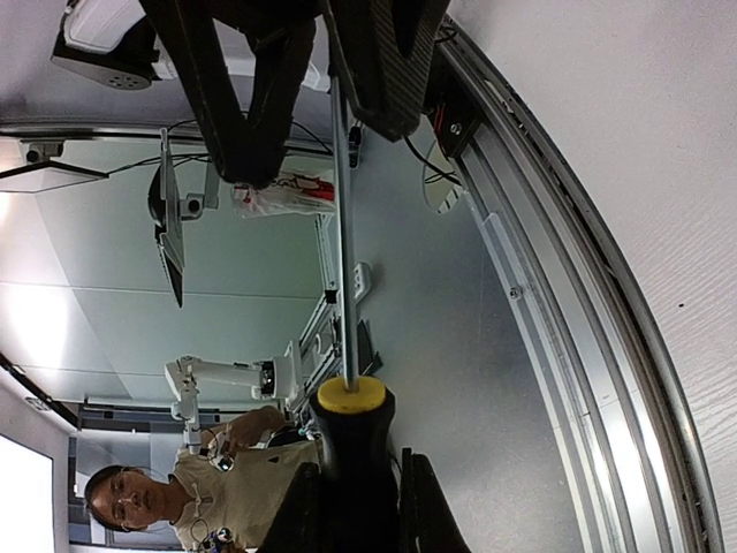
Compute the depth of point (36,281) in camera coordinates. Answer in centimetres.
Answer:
138.4 centimetres.
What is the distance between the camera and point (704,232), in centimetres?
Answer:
18.3 centimetres.
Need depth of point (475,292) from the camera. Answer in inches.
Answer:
15.6 inches.
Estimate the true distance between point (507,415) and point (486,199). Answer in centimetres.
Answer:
21.1 centimetres.
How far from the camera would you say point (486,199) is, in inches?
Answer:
15.0 inches.
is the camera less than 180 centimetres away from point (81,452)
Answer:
No.
